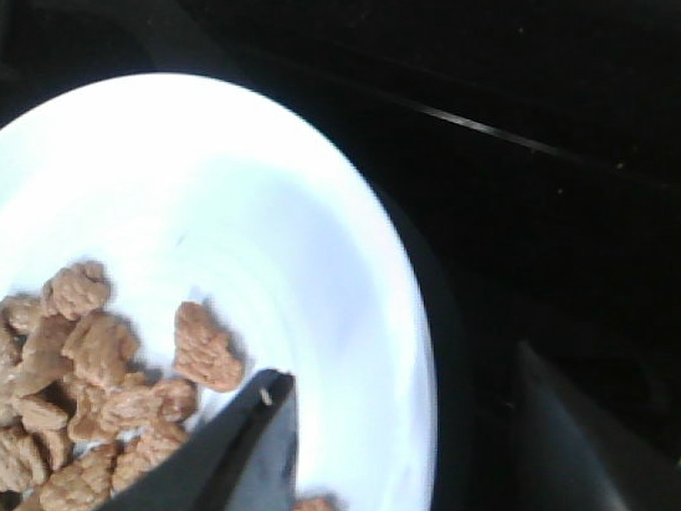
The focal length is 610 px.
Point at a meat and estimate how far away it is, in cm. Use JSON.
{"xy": [77, 290], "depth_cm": 18.5}
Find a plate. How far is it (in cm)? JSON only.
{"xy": [179, 180], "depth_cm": 18.5}
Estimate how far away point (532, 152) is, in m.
0.158
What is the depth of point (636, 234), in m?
0.146
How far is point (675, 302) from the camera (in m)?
0.141
